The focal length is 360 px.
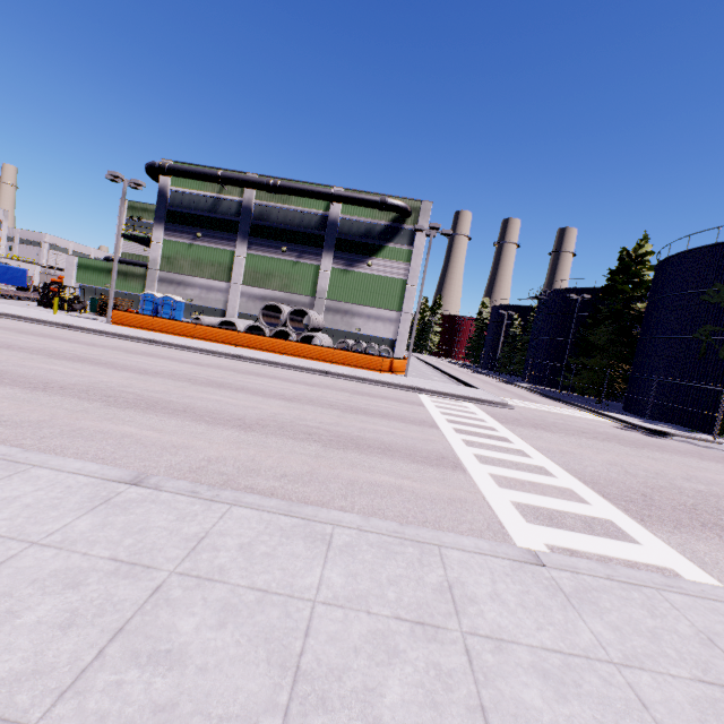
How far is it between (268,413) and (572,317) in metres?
43.0

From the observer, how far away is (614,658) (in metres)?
3.01

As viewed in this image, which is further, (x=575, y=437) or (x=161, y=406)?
(x=575, y=437)

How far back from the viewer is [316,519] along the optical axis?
4336 millimetres

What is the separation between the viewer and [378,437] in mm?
9461

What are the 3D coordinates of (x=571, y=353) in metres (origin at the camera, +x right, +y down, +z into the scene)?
(24.46, -0.99, 42.19)

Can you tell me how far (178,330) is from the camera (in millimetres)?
24812

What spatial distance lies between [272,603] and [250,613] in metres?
0.19

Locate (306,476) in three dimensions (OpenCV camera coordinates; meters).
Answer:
(-0.96, 1.97, 6.20)

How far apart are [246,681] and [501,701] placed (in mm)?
1716

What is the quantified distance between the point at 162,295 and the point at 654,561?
35.6 meters

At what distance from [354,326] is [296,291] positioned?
6.25 meters

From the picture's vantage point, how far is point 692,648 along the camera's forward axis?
10.8 ft

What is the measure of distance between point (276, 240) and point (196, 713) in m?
34.5

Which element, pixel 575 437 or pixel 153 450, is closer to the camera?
pixel 153 450

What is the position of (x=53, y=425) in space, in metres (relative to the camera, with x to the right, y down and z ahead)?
(-5.52, 1.14, 6.48)

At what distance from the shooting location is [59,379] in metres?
9.63

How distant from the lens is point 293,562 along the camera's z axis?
3512 mm

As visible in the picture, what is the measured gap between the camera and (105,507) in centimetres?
388

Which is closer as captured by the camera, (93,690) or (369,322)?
(93,690)

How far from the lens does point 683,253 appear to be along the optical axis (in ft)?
84.4

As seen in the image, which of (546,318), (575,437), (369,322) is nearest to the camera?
(575,437)

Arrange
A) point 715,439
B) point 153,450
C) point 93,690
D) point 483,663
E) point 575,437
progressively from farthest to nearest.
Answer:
point 715,439 > point 575,437 > point 153,450 > point 483,663 > point 93,690
